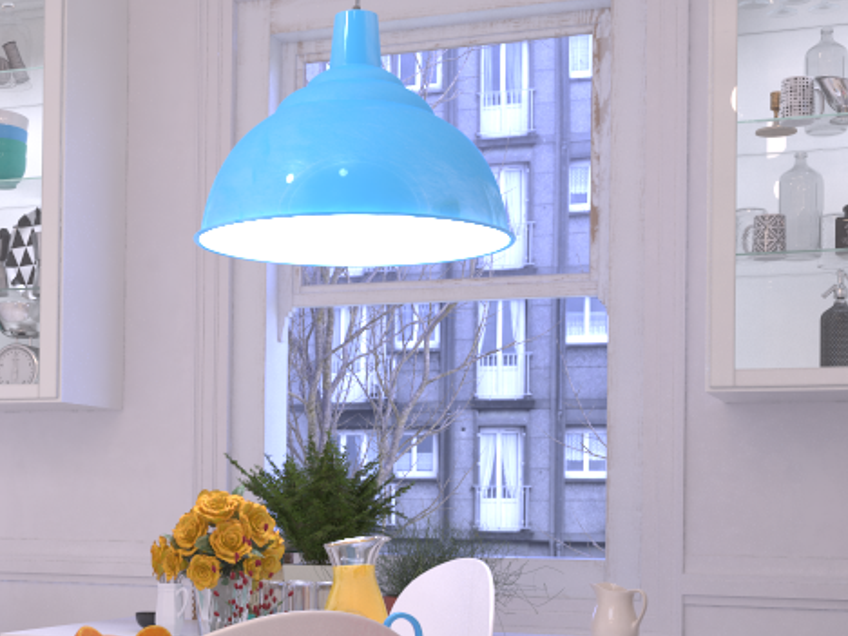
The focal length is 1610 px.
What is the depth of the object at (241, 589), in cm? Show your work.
Endpoints: (193, 586), (285, 586)
True size ~ 25.5 cm
Size in pixels = 285 - 193 = 92 px
Distance = focal length * true size / size in pixels = 1610 * 25.5 / 92 = 446.2 cm
